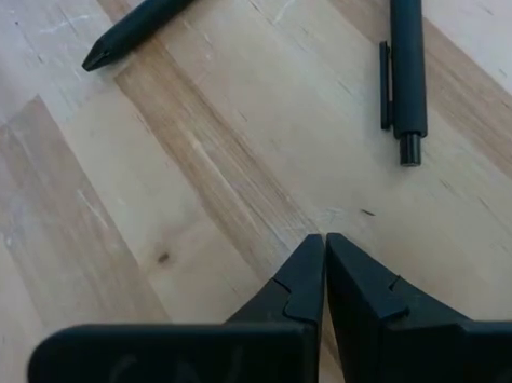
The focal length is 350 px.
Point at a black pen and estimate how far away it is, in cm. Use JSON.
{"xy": [403, 111], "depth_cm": 10.6}
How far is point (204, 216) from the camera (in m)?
0.124
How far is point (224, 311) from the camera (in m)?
0.117
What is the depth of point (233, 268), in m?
0.118
